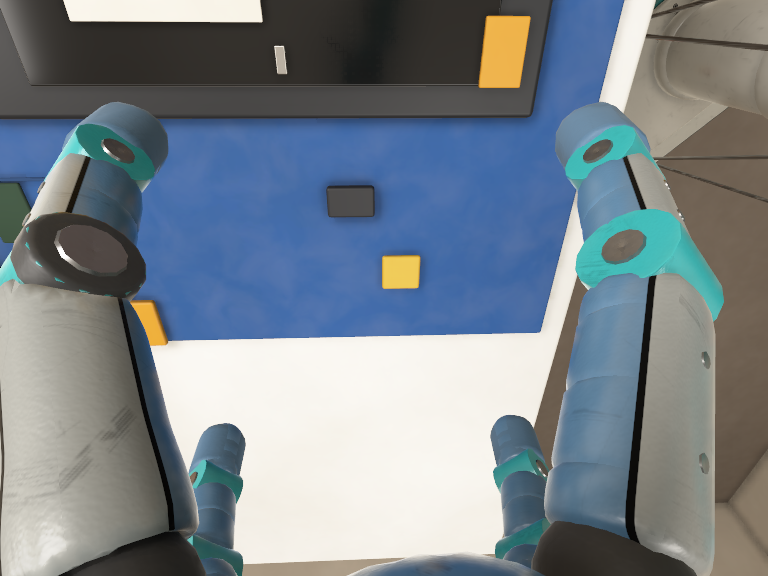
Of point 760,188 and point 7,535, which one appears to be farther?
point 760,188

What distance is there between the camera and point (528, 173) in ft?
1.34

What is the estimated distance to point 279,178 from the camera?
1.312ft

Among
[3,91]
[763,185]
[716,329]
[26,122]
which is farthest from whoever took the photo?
[716,329]

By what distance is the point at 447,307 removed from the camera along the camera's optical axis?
0.49m

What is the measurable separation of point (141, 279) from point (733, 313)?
186.7 cm

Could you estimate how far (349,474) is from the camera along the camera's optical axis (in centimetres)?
65.4

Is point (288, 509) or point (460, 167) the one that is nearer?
point (460, 167)

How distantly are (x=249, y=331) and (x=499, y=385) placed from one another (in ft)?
1.06

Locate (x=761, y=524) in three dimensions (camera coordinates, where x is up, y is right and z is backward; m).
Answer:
(-1.055, 1.684, -1.919)

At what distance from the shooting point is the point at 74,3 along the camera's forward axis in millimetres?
310

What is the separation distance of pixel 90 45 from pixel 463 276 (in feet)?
1.25

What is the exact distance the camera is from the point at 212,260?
0.44m

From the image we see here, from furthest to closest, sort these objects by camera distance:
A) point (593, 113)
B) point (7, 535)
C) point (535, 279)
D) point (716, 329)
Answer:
point (716, 329), point (535, 279), point (593, 113), point (7, 535)

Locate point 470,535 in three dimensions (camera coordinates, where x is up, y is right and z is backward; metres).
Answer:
(-0.438, 0.153, -0.762)

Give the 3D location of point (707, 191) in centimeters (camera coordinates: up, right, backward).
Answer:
(27.5, 92.0, -122.4)

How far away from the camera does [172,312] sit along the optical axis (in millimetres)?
475

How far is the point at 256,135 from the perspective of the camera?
0.38 m

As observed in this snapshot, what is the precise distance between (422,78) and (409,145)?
0.06m

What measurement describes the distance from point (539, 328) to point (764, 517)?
7.433 ft

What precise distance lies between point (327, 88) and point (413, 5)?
8.9 centimetres

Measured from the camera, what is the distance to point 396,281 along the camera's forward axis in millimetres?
458

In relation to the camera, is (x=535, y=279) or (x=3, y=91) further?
(x=535, y=279)
